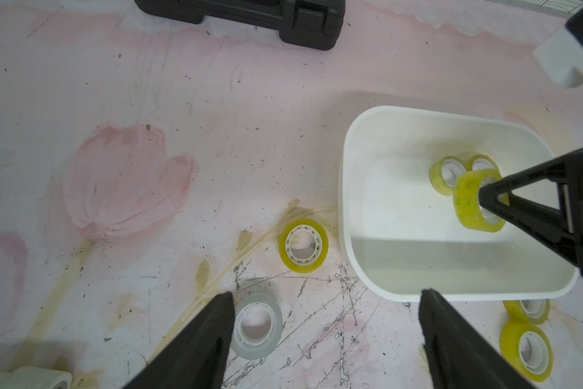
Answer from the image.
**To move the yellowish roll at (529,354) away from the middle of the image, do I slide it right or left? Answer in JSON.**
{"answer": "right"}

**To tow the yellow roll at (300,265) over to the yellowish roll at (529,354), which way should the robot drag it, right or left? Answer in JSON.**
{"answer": "right"}

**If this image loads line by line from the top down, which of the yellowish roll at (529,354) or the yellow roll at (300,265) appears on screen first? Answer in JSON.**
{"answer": "the yellow roll"}

